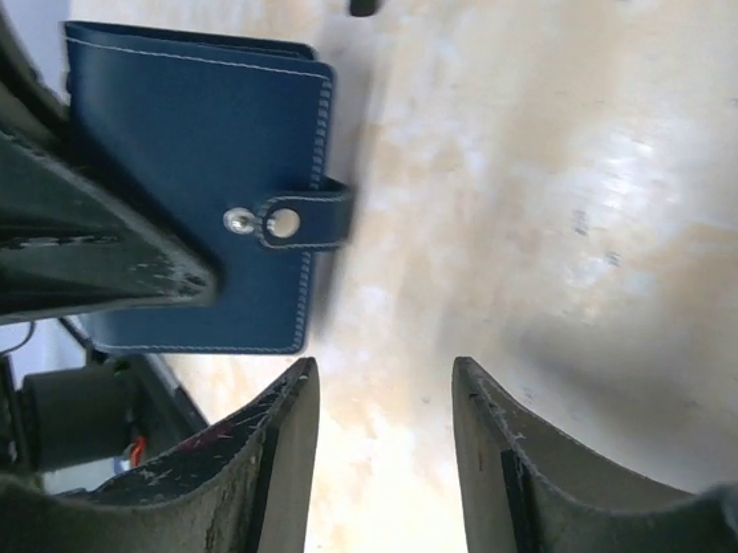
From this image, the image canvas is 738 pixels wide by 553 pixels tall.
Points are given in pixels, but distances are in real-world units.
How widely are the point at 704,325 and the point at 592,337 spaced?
0.026 metres

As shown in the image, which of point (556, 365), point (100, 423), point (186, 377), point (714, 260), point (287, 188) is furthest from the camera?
point (100, 423)

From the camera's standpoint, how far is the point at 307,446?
0.398ft

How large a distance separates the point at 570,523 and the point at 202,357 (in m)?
0.292

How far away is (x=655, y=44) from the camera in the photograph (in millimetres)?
118

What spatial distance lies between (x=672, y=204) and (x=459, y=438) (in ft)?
0.227

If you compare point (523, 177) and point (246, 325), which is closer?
point (523, 177)

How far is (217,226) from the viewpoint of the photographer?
0.188 metres

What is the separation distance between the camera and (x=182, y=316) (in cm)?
19.9

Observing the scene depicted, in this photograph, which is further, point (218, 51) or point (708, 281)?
point (218, 51)

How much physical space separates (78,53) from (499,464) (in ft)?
0.502

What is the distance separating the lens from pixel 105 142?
6.72 inches

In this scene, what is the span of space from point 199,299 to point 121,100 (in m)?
0.065

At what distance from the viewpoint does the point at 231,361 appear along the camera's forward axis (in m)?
0.292

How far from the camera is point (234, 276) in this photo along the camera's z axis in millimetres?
197

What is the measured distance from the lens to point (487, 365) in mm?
158

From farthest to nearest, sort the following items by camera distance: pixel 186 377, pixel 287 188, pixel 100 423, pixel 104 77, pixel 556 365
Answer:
pixel 100 423
pixel 186 377
pixel 287 188
pixel 104 77
pixel 556 365

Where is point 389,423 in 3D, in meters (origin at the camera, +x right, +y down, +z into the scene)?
(0.007, 0.050, 0.194)

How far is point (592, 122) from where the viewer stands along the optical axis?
130 millimetres

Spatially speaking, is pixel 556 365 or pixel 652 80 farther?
pixel 556 365

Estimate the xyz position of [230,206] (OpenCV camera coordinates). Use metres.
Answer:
(-0.044, -0.022, 0.186)

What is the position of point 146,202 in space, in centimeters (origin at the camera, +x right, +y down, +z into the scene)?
(-6.8, -2.3, 18.1)
